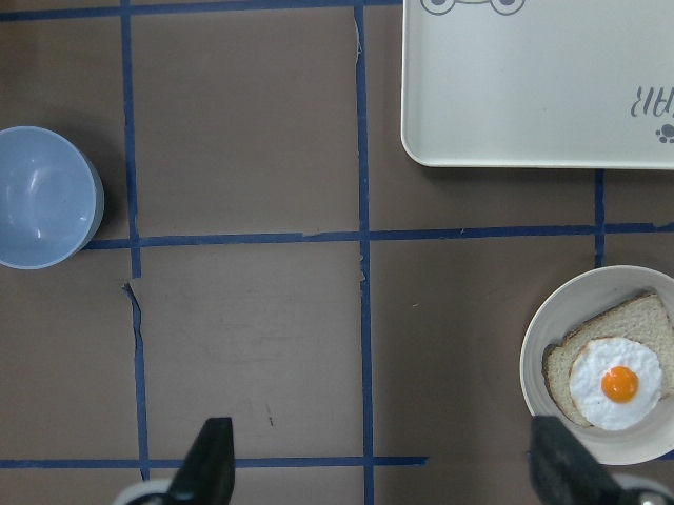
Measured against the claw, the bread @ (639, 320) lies right.
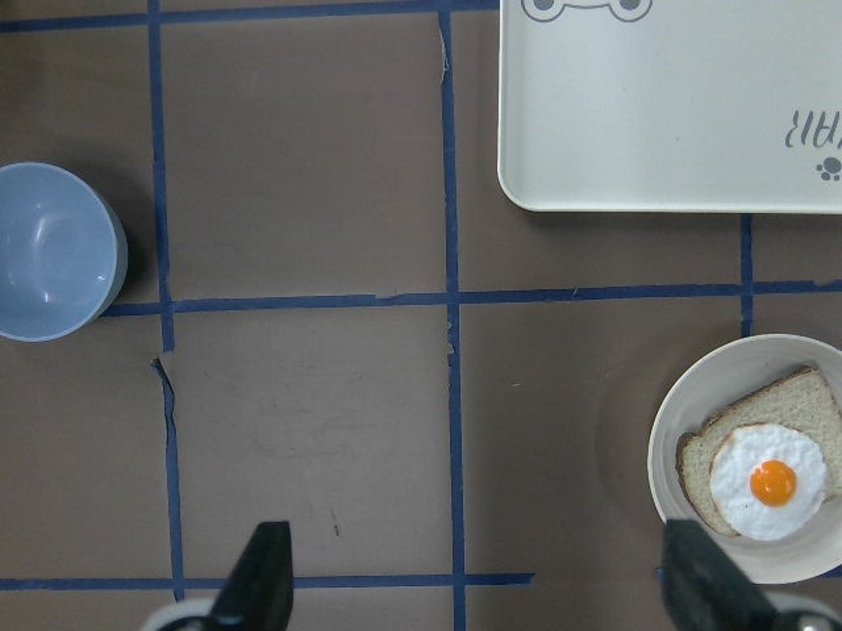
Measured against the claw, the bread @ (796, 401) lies right.
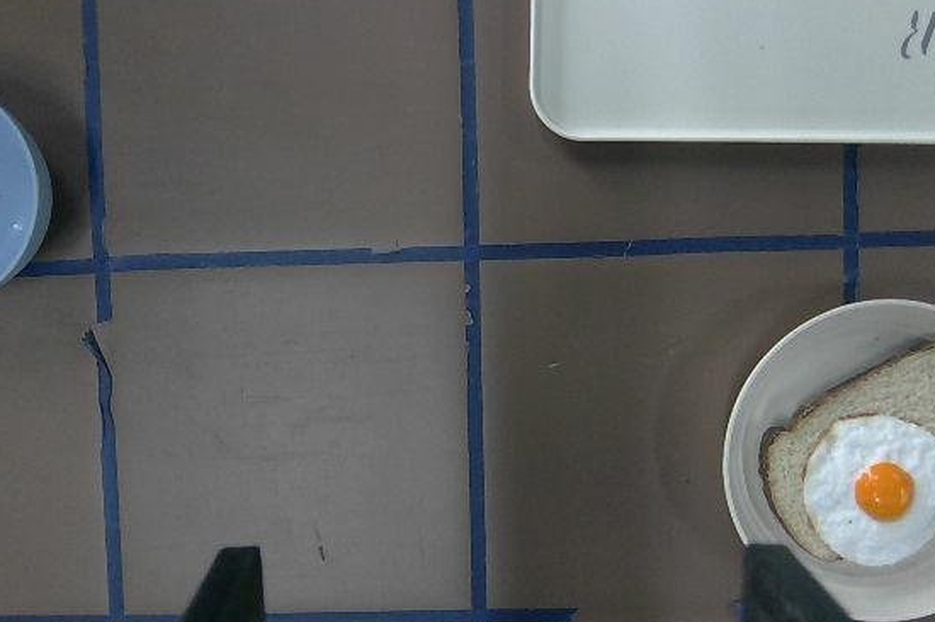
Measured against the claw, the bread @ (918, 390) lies right.
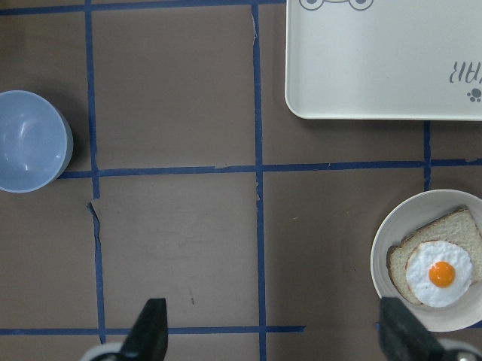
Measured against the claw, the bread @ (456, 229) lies right.
